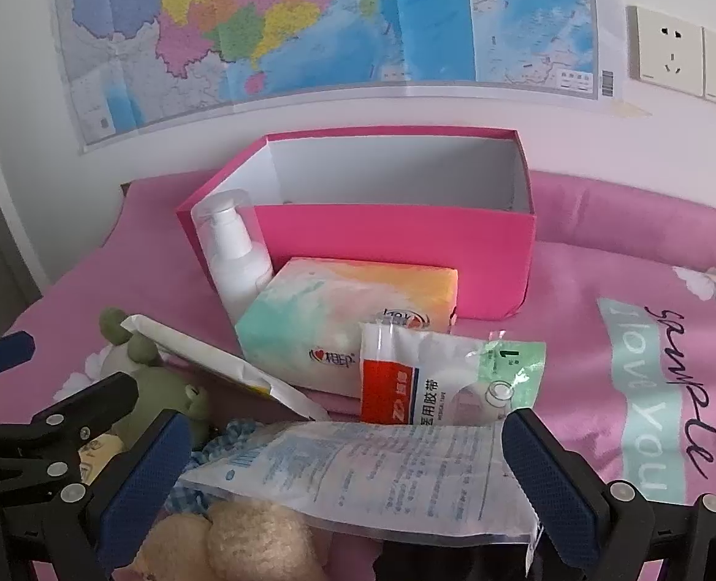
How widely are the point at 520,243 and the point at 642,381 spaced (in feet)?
0.43

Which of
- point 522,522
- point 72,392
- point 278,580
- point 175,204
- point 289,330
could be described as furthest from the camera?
point 175,204

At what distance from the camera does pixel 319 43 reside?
37.3 cm

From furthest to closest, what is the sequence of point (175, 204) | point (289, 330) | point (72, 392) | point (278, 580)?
point (175, 204) > point (72, 392) > point (289, 330) > point (278, 580)

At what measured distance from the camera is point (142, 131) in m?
0.54

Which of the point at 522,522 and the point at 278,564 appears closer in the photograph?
the point at 522,522

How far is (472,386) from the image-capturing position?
0.17 meters

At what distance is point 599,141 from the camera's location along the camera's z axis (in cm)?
32.6

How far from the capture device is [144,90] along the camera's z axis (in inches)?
19.20

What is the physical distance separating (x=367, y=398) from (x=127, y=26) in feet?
2.18

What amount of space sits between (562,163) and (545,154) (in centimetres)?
2.1

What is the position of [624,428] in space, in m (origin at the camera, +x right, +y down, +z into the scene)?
(0.161, 0.081, 0.174)

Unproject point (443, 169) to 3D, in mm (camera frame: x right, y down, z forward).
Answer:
(91, -129, 383)

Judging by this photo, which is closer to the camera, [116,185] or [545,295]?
[545,295]

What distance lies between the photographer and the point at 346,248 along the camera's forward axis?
267 mm

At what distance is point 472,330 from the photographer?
272mm

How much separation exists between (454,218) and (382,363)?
0.338ft

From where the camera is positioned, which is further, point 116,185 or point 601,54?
point 116,185

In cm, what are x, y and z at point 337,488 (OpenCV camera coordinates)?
(-0.7, 7.1, 12.2)

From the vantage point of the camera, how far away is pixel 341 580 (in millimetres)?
142

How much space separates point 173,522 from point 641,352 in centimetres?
31.1

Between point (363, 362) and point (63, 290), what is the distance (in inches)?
18.13

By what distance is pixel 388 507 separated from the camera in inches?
4.35
